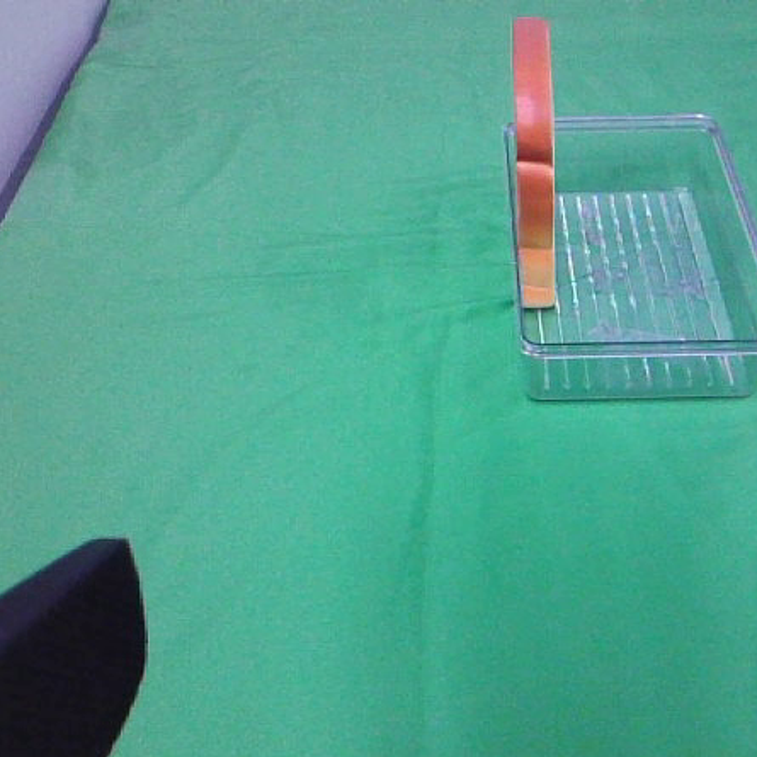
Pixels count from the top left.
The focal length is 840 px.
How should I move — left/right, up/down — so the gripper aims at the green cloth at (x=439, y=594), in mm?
12 mm left and 157 mm down
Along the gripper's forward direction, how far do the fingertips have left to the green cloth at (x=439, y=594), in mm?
about 218 mm
